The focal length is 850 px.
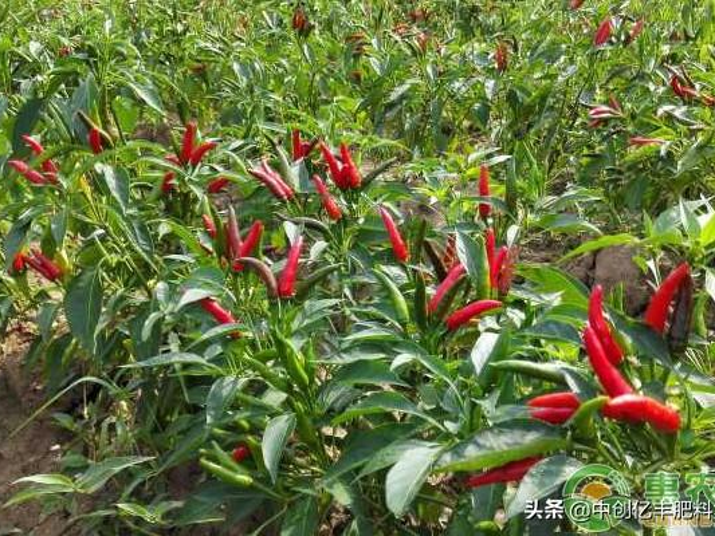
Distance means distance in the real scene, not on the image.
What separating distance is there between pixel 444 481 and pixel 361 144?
47.0 inches

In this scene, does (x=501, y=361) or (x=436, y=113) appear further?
(x=436, y=113)

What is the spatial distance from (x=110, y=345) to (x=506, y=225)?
1.14 m

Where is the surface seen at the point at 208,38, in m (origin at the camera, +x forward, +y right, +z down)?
(4.38, -0.77, -1.19)

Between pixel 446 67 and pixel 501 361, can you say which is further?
pixel 446 67

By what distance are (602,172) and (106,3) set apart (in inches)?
130

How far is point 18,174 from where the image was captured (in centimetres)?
221

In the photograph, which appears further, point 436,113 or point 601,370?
point 436,113

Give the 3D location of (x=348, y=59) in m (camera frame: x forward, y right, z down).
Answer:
(3.95, -0.04, -0.97)

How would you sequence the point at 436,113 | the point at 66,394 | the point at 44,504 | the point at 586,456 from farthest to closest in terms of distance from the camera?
1. the point at 436,113
2. the point at 66,394
3. the point at 44,504
4. the point at 586,456

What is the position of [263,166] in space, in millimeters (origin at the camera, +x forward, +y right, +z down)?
(2230, -247, -267)

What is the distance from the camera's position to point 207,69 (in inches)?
161

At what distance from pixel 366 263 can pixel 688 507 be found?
1.02 metres

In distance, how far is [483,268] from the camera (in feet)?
5.47

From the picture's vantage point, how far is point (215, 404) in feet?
5.50

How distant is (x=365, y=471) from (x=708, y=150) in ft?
5.50

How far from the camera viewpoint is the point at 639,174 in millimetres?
2852

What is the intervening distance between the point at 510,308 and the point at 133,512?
896mm

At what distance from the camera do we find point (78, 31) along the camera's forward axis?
15.0 feet

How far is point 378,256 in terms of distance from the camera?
85.8 inches

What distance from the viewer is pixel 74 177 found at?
2.04 m

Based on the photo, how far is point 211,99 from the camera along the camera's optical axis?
4216 mm

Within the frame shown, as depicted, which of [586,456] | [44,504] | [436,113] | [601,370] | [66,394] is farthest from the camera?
[436,113]
